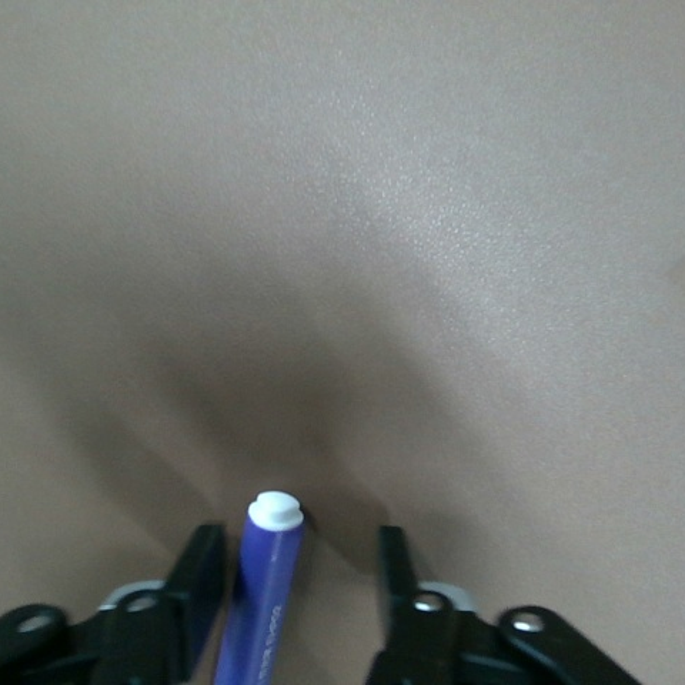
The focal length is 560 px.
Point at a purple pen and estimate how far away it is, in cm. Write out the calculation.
Position in the image: (264, 585)
Edges: (236, 585), (288, 597)
Size in pixels = √((288 - 236)² + (597 - 585)²) = 53 px
Real size ≈ 1.4 cm
Distance from the camera = focal length · real size / size in pixels = 560 · 1.4 / 53 = 14.8 cm
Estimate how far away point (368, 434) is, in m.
0.151
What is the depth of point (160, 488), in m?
0.156
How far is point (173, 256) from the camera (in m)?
0.146
